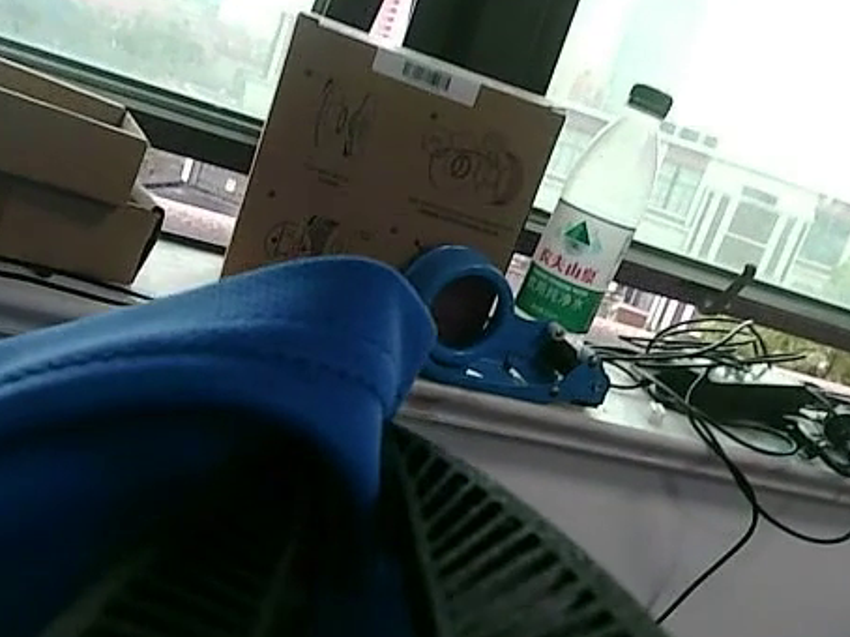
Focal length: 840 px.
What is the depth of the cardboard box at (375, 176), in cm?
60.2
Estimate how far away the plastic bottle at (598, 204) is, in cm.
68.2
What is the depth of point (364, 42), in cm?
53.8
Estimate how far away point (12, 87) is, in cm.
58.5
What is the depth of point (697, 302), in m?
1.138
